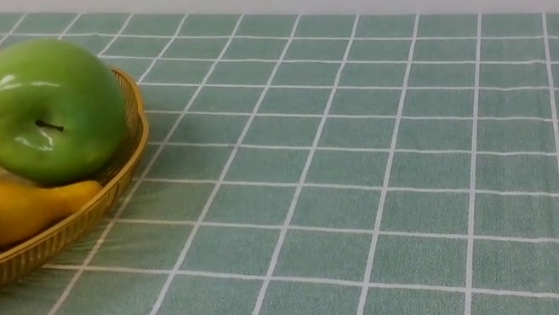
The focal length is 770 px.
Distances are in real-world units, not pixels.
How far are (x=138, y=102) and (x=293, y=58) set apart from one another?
14.0cm

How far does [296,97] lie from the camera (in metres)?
0.521

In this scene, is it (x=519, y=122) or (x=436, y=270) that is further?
(x=519, y=122)

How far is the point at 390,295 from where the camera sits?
34.9cm

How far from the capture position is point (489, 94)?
0.497 m

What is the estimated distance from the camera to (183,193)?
17.29 inches

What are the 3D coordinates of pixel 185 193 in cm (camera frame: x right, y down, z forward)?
(-5.3, 2.1, 43.9)

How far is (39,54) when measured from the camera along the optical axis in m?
0.435

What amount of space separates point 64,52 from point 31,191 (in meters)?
0.082

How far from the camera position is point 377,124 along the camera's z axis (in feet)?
1.577

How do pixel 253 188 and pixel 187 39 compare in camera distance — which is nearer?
pixel 253 188

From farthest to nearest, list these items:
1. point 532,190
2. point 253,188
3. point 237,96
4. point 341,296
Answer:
point 237,96, point 253,188, point 532,190, point 341,296

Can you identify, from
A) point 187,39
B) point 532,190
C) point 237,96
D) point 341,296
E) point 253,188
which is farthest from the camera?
point 187,39

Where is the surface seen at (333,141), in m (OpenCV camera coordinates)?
(0.033, -0.010, 0.469)

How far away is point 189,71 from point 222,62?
2.6 cm

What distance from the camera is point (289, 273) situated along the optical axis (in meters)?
0.370

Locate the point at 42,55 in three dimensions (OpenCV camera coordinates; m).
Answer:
(-0.128, -0.055, 0.434)

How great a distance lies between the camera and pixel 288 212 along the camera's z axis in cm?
41.3

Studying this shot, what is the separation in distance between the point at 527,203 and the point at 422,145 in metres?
0.080

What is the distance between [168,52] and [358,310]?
322 mm

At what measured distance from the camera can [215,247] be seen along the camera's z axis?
39.4 cm

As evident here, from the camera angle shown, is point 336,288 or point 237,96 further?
point 237,96

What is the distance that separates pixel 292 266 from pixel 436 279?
0.071 meters
